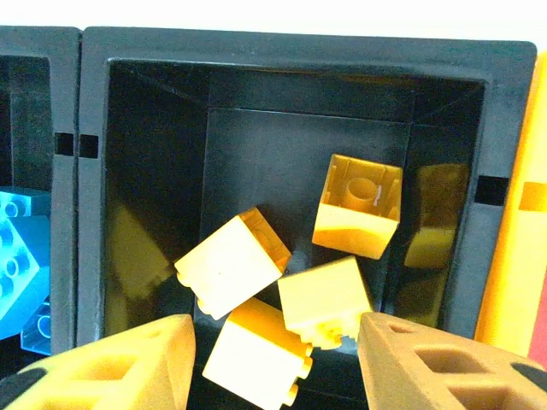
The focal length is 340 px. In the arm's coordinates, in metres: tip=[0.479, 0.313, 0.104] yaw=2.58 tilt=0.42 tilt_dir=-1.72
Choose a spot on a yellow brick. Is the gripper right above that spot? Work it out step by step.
Yellow brick: at (326, 299)
Where the gripper would land: (295, 278)
Offset right in the image ≈ 0.013 m
Offset up in the image ≈ -0.007 m
Image right, in the arm's axes = (cos(yaw), sin(yaw)) = (cos(2.58), sin(2.58)) = (-0.846, 0.533)
Image up, in the arm's axes = (-sin(yaw), cos(yaw)) = (-0.533, -0.846)
Move = offset right * image right + offset up * image up = 0.013 * (-0.846, 0.533) + (-0.007) * (-0.533, -0.846) = (-0.007, 0.013) m
New position = tip + move = (0.479, 0.313) + (-0.007, 0.013) = (0.472, 0.326) m
Distance to move = sqrt((-0.007)^2 + 0.013^2) = 0.015 m
Lined up (within 0.02 m)? 0.015 < 0.02, so yes
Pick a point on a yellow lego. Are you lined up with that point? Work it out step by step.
Yellow lego: at (257, 360)
Where the gripper would land: (295, 278)
Offset right in the image ≈ -0.018 m
Offset up in the image ≈ -0.039 m
Image right, in the arm's axes = (cos(yaw), sin(yaw)) = (cos(2.58), sin(2.58)) = (-0.846, 0.533)
Image up, in the arm's axes = (-sin(yaw), cos(yaw)) = (-0.533, -0.846)
Move = offset right * image right + offset up * image up = -0.018 * (-0.846, 0.533) + (-0.039) * (-0.533, -0.846) = (0.036, 0.023) m
New position = tip + move = (0.479, 0.313) + (0.036, 0.023) = (0.515, 0.336) m
Distance to move = sqrt(0.036^2 + 0.023^2) = 0.043 m
Lined up (within 0.02 m)? 0.043 >= 0.02, so no
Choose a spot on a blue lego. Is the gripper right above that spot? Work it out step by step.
Blue lego: at (23, 235)
Where the gripper would land: (295, 278)
Offset right in the image ≈ -0.130 m
Offset up in the image ≈ 0.016 m
Image right, in the arm's axes = (cos(yaw), sin(yaw)) = (cos(2.58), sin(2.58)) = (-0.846, 0.533)
Image up, in the arm's axes = (-sin(yaw), cos(yaw)) = (-0.533, -0.846)
Move = offset right * image right + offset up * image up = -0.130 * (-0.846, 0.533) + 0.016 * (-0.533, -0.846) = (0.101, -0.083) m
New position = tip + move = (0.479, 0.313) + (0.101, -0.083) = (0.580, 0.230) m
Distance to move = sqrt(0.101^2 + (-0.083)^2) = 0.131 m
Lined up (within 0.02 m)? 0.131 >= 0.02, so no
